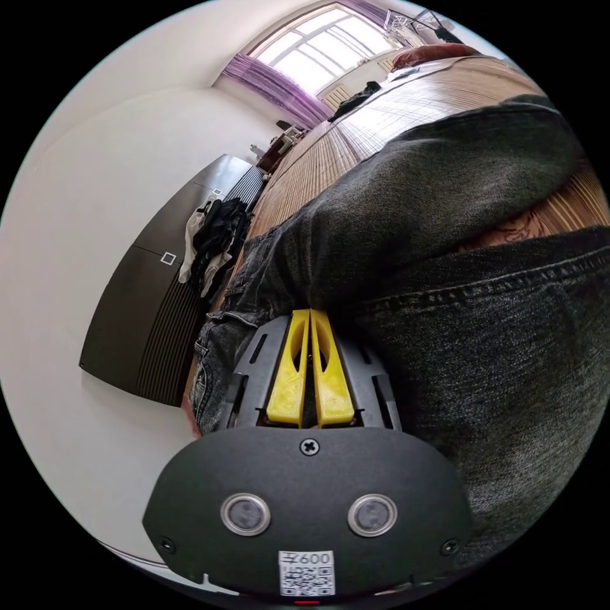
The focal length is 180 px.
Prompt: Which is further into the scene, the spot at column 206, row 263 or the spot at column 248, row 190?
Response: spot at column 248, row 190

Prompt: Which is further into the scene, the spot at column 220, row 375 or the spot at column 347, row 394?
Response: spot at column 220, row 375

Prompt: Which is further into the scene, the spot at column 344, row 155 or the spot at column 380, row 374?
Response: spot at column 344, row 155

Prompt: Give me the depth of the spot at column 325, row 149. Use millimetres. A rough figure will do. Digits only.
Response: 476

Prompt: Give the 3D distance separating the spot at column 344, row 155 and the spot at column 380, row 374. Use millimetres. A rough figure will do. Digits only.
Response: 479

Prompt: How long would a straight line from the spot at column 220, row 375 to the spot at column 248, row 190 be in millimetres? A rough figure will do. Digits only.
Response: 1835

